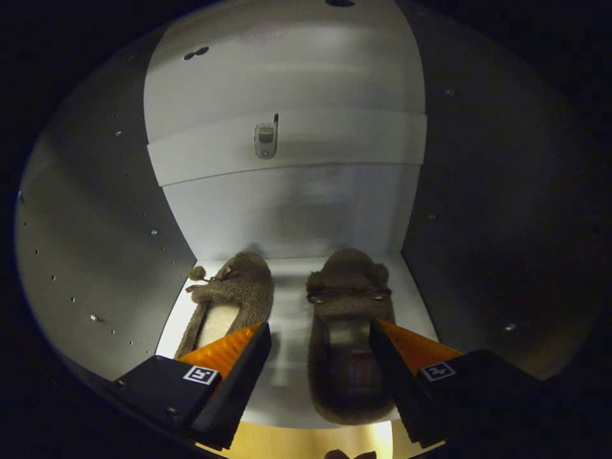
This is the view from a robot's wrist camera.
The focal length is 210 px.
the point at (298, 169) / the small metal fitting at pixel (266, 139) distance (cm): 5.4
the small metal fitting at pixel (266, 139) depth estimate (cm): 21.3
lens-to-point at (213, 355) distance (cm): 8.8
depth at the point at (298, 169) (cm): 23.5
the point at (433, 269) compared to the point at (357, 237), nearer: point at (433, 269)
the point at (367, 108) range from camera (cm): 18.2
